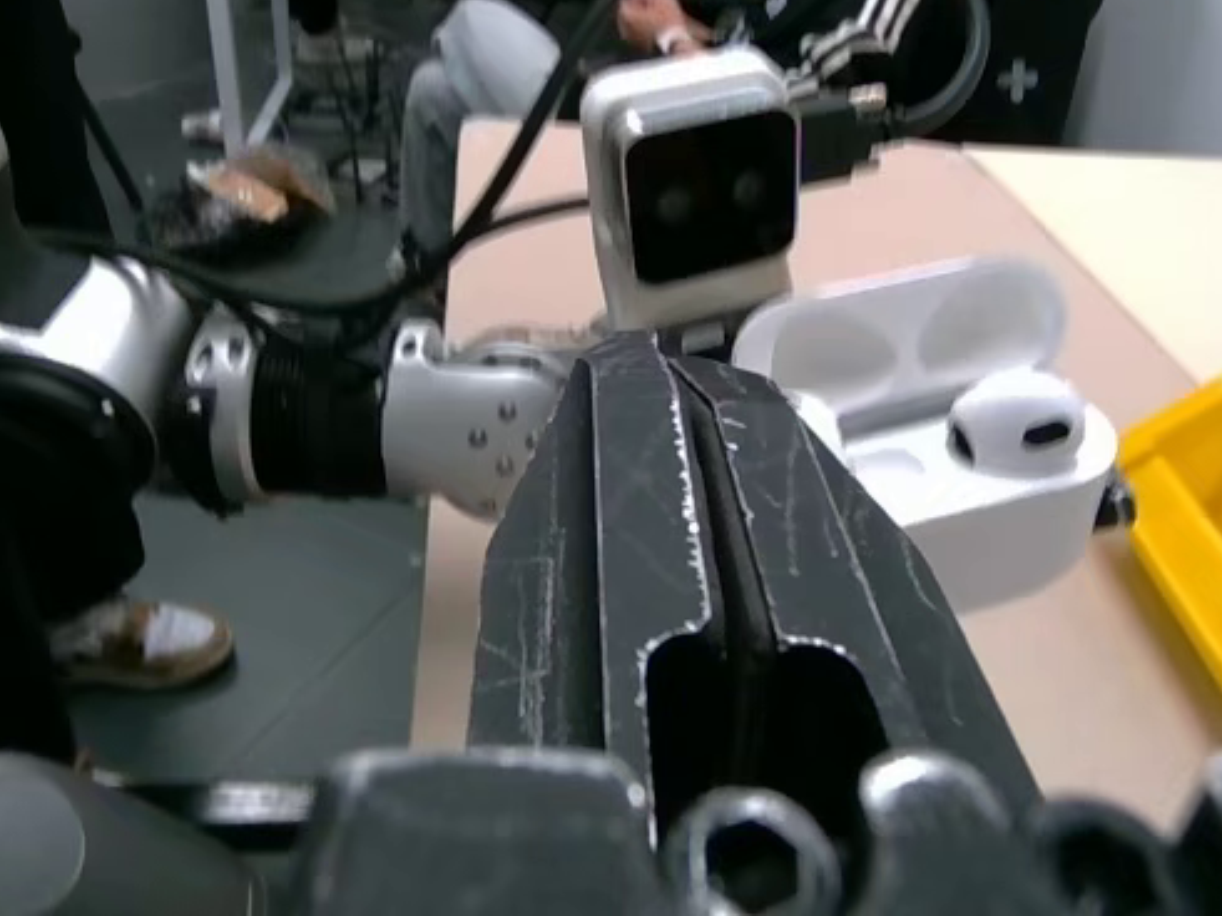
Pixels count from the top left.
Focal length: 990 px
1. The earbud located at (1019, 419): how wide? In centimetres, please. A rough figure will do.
around 2 centimetres
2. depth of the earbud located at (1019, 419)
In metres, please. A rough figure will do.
around 0.15 metres
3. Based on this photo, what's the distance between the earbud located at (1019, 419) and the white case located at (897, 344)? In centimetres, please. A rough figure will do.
around 2 centimetres
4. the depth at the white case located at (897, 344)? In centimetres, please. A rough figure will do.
around 16 centimetres
